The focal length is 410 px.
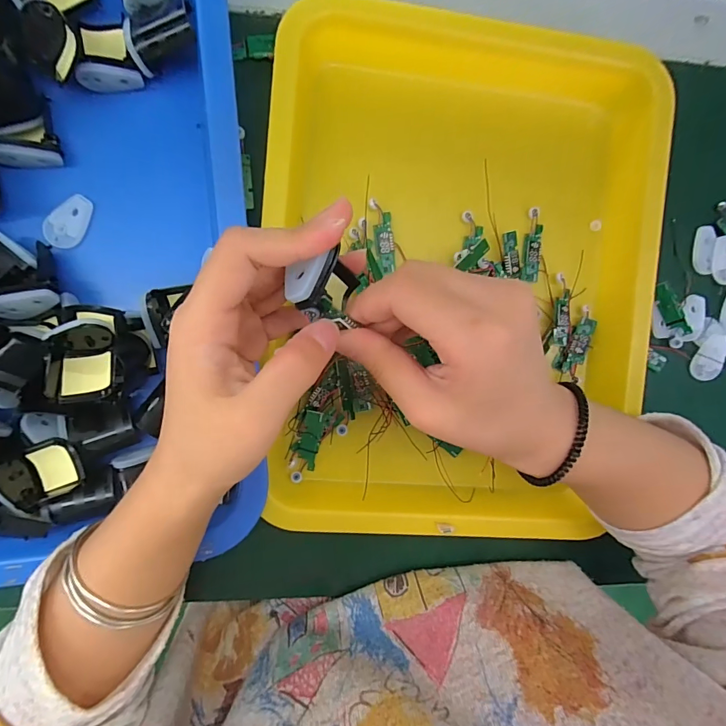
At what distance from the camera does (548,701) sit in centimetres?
19.2

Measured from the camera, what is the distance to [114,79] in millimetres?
248

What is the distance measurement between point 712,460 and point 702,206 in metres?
0.212

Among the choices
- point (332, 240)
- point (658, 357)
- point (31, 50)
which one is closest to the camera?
point (332, 240)

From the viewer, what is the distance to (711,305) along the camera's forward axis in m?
0.317

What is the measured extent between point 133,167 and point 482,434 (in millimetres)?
272

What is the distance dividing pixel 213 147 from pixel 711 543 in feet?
1.168

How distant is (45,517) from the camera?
0.802ft

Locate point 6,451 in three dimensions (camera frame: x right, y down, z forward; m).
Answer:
(-0.208, 0.052, 0.235)

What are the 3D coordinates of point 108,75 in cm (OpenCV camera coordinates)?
(-15.3, -17.4, 24.5)

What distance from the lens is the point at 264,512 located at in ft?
0.827

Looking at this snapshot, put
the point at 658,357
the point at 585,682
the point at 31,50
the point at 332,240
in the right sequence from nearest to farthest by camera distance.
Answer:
the point at 332,240, the point at 585,682, the point at 31,50, the point at 658,357

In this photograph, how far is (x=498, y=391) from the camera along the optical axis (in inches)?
6.14

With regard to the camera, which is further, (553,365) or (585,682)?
(553,365)

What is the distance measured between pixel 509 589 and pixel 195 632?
9.19 inches

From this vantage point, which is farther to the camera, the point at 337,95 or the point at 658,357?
the point at 658,357

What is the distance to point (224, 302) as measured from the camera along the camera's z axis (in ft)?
0.493

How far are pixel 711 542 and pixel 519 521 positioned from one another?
0.101 metres

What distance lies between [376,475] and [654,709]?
0.585ft

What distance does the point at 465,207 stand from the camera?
11.36 inches

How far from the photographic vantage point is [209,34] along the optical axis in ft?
0.755

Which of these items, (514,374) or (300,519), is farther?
(300,519)

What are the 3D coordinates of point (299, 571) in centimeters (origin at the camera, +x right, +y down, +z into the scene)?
(-4.7, 15.2, 29.6)
